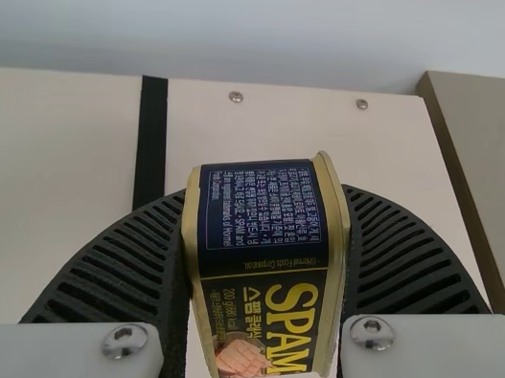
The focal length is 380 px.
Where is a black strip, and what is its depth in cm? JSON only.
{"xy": [149, 140], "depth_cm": 32.3}
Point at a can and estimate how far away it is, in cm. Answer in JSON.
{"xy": [268, 264], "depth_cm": 9.9}
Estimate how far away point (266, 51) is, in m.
0.400
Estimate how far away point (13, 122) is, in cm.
30.2
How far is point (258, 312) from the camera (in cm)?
10.8
